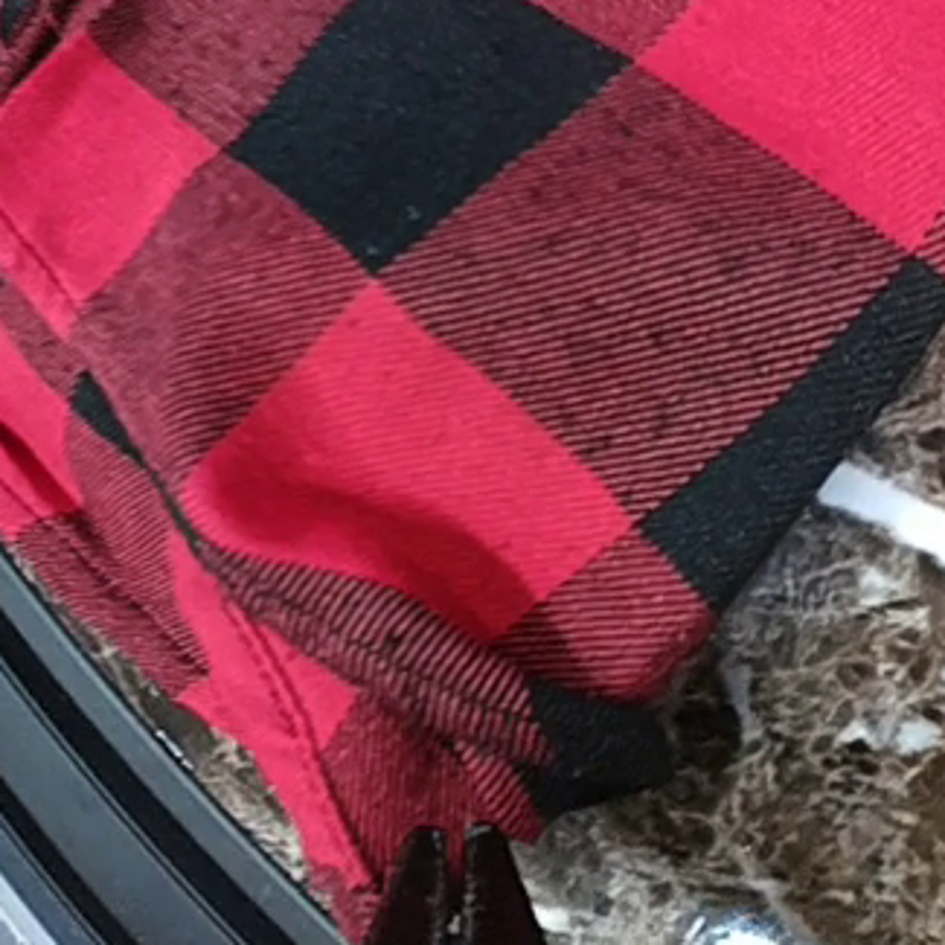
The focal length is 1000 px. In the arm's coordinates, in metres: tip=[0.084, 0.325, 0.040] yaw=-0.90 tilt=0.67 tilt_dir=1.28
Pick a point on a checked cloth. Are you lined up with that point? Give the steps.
Checked cloth: pixel (391, 135)
Going straight down, the gripper lands at: (550, 776)
Offset right in the image ≈ -0.013 m
Offset up in the image ≈ 0.080 m
Image right, in the arm's axes = (cos(yaw), sin(yaw)) = (cos(-0.90), sin(-0.90)) = (0.622, -0.783)
Image up, in the arm's axes = (-sin(yaw), cos(yaw)) = (0.783, 0.622)
Move = offset right × image right + offset up × image up = -0.013 × (0.622, -0.783) + 0.080 × (0.783, 0.622) = (0.055, 0.060) m
New position = tip + move = (0.084, 0.325) + (0.055, 0.060) = (0.139, 0.385) m
Length of the move = √(0.055² + 0.060²) = 0.081 m
Lined up (within 0.02 m)? 0.081 ≥ 0.02, so no
